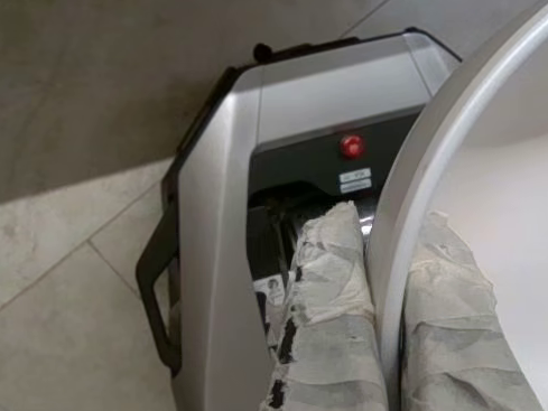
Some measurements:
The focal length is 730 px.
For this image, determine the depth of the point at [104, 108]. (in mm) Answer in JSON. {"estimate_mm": 1076}
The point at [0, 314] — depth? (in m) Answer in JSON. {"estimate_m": 1.088}
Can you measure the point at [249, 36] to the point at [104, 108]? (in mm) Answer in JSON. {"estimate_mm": 233}
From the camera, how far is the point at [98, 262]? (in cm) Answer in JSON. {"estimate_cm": 110.7}
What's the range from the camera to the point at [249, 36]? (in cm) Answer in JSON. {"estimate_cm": 109.1}
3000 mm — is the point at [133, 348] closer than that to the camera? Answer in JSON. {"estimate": true}
